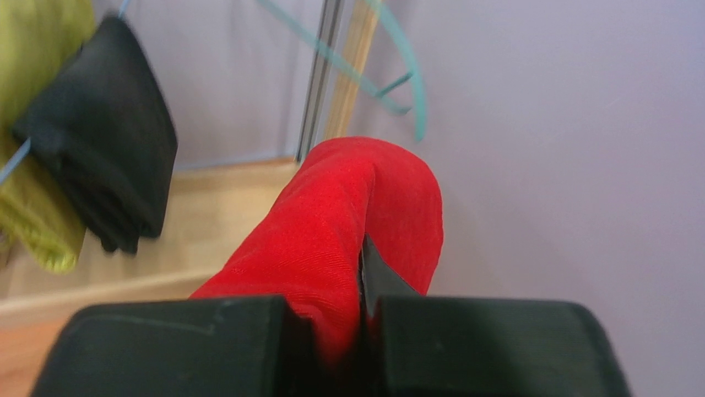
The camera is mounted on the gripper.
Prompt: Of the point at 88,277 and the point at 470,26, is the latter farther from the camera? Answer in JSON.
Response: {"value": false}

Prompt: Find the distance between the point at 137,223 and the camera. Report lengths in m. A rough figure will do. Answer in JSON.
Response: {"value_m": 0.45}

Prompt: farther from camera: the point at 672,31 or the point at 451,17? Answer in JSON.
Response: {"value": "point at 451,17"}

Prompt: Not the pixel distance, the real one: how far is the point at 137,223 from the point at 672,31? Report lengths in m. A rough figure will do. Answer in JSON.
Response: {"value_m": 0.55}

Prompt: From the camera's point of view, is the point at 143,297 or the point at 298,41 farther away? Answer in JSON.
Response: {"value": "point at 298,41"}

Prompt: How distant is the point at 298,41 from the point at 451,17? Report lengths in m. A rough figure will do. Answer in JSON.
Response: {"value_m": 0.35}

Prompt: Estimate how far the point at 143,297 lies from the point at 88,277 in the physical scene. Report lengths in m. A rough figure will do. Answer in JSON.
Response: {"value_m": 0.12}

